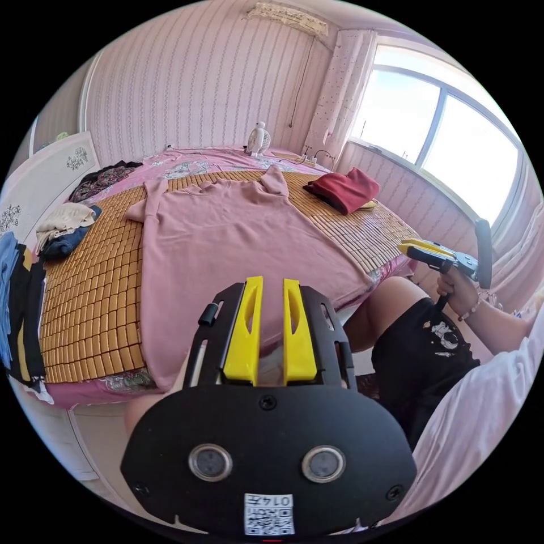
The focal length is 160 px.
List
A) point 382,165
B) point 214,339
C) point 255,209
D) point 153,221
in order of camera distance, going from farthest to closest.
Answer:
point 382,165 > point 255,209 > point 153,221 > point 214,339

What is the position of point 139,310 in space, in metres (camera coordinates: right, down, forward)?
(-0.295, 0.072, 0.270)

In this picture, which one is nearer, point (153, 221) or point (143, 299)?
point (143, 299)

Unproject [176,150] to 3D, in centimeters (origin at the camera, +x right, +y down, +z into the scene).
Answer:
(-108.2, -141.5, 122.4)

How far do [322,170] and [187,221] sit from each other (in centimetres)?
142.0

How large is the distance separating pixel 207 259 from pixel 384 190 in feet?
6.619

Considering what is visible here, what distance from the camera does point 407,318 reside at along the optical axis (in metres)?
0.291

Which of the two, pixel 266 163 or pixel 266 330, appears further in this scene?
pixel 266 163

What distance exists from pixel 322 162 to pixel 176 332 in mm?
2351

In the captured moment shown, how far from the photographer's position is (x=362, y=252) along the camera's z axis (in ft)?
1.784

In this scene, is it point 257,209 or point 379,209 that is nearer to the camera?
point 257,209

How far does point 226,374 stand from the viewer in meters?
0.060

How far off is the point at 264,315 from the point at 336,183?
2.551 ft

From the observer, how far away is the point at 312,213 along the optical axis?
25.27 inches

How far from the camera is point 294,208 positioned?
59.7 centimetres

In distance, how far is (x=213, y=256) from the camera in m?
0.393

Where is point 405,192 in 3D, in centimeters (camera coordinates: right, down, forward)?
(142.3, -92.4, 121.5)

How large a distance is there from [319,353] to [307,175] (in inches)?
51.11

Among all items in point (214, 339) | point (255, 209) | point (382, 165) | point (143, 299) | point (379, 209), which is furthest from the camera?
point (382, 165)

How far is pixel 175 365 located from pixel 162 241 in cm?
34.1

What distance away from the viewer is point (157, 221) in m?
0.424

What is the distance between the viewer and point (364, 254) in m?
0.538

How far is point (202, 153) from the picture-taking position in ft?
3.754
